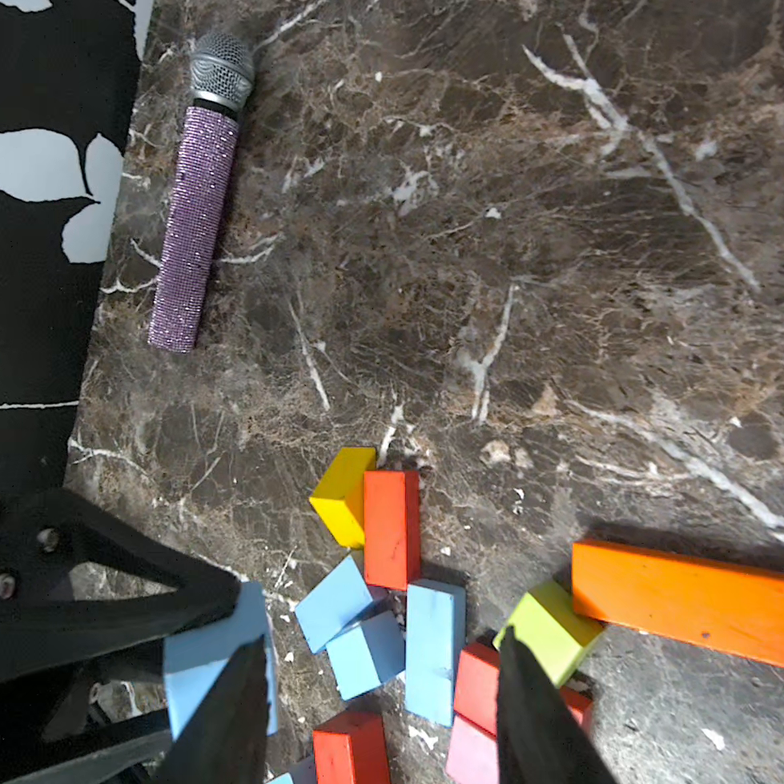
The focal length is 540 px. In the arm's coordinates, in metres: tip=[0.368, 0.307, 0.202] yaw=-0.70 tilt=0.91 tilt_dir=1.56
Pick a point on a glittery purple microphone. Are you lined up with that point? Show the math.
Glittery purple microphone: pixel (223, 57)
Spot straight below the gripper: (634, 556)
Error right in the picture ≈ -0.255 m
Error up in the picture ≈ 0.318 m
Picture right, in the arm's axes = (cos(yaw), sin(yaw)) = (cos(-0.70), sin(-0.70)) = (0.765, -0.644)
Picture up, in the arm's axes = (-sin(yaw), cos(yaw)) = (0.644, 0.765)
Move = error right · picture right + error up · picture up = -0.255 · (0.765, -0.644) + 0.318 · (0.644, 0.765) = (0.010, 0.407) m
Target = tip + move = (0.368, 0.307) + (0.010, 0.407) = (0.378, 0.714) m
Length of the move = √(0.010² + 0.407²) = 0.407 m
Lined up (within 0.02 m)? 0.407 ≥ 0.02, so no
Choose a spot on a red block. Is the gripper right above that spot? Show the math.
Red block: pixel (393, 557)
Spot straight below the gripper: (634, 556)
Error right in the picture ≈ -0.126 m
Error up in the picture ≈ -0.012 m
Picture right, in the arm's axes = (cos(yaw), sin(yaw)) = (cos(-0.70), sin(-0.70)) = (0.765, -0.644)
Picture up, in the arm's axes = (-sin(yaw), cos(yaw)) = (0.644, 0.765)
Move = error right · picture right + error up · picture up = -0.126 · (0.765, -0.644) + (-0.012) · (0.644, 0.765) = (-0.104, 0.072) m
Target = tip + move = (0.368, 0.307) + (-0.104, 0.072) = (0.264, 0.379) m
Length of the move = √((-0.104)² + 0.072²) = 0.126 m
Lined up (within 0.02 m)? 0.126 ≥ 0.02, so no
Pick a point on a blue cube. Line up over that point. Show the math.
Blue cube: pixel (436, 601)
Spot straight below the gripper: (634, 556)
Error right in the picture ≈ -0.098 m
Error up in the picture ≈ -0.030 m
Picture right, in the arm's axes = (cos(yaw), sin(yaw)) = (cos(-0.70), sin(-0.70)) = (0.765, -0.644)
Picture up, in the arm's axes = (-sin(yaw), cos(yaw)) = (0.644, 0.765)
Move = error right · picture right + error up · picture up = -0.098 · (0.765, -0.644) + (-0.030) · (0.644, 0.765) = (-0.094, 0.040) m
Target = tip + move = (0.368, 0.307) + (-0.094, 0.040) = (0.274, 0.347) m
Length of the move = √((-0.094)² + 0.040²) = 0.102 m
Already lined up (within 0.02 m)? 0.102 ≥ 0.02, so no
